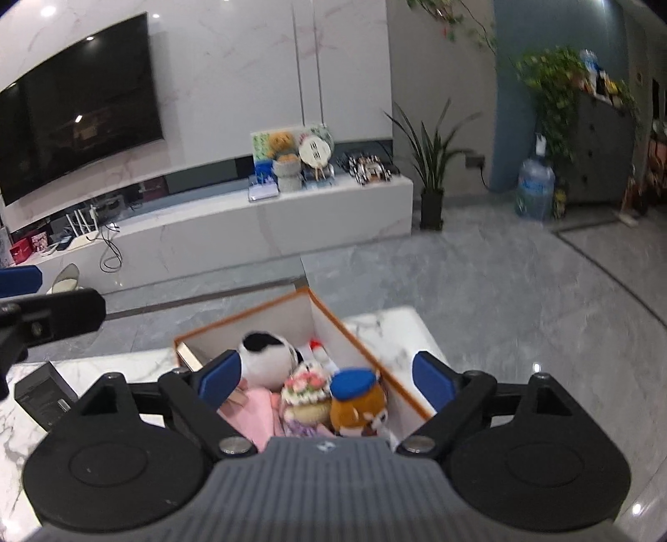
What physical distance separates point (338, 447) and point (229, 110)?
163.6cm

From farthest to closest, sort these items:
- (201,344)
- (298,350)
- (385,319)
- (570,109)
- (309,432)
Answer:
1. (570,109)
2. (385,319)
3. (298,350)
4. (201,344)
5. (309,432)

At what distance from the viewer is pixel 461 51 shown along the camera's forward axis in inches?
53.40

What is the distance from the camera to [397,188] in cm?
149.9

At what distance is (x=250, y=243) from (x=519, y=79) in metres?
1.974

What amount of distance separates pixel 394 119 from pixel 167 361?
160.8 cm

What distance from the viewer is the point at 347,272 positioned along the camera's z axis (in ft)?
4.668

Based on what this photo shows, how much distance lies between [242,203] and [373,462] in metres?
1.486

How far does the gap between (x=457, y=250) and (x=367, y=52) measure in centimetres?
114.9

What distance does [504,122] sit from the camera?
165.4 centimetres

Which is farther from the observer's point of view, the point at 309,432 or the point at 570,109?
the point at 570,109

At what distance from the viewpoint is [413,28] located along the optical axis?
1.256 m

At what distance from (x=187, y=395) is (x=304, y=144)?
1.551 m

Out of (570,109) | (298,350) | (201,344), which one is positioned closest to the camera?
(201,344)

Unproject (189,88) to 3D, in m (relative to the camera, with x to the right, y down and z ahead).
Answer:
(-0.683, -0.950, 1.219)

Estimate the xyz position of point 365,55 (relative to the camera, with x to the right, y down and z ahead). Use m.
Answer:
(0.195, -1.172, 1.310)

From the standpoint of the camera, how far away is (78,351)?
1.071m

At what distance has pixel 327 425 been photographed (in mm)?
349

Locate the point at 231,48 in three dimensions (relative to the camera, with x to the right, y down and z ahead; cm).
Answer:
(-47.1, -113.2, 115.7)

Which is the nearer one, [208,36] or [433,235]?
[208,36]

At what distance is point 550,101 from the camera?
1.440 meters

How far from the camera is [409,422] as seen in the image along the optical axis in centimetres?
31.3

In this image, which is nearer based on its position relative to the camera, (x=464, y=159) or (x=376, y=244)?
(x=376, y=244)
